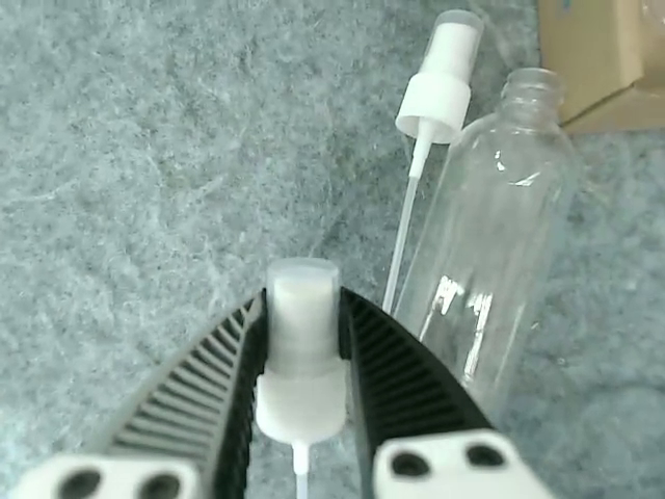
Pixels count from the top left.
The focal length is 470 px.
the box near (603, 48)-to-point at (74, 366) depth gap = 0.06 metres
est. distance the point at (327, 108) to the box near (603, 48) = 0.10 metres
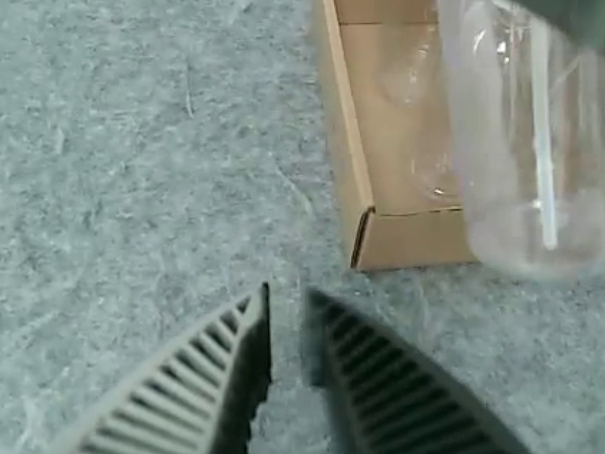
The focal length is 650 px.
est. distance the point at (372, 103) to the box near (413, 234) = 0.10 metres
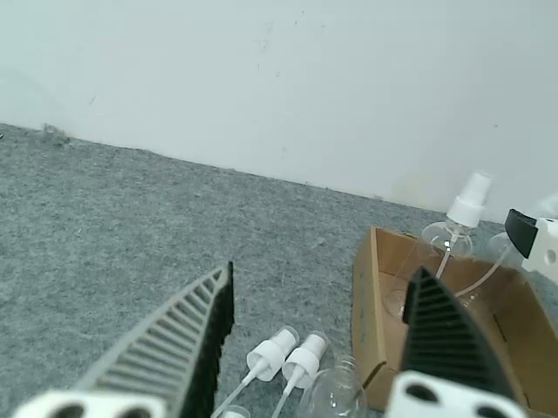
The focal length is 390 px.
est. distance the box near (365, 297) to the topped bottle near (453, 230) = 0.11 metres
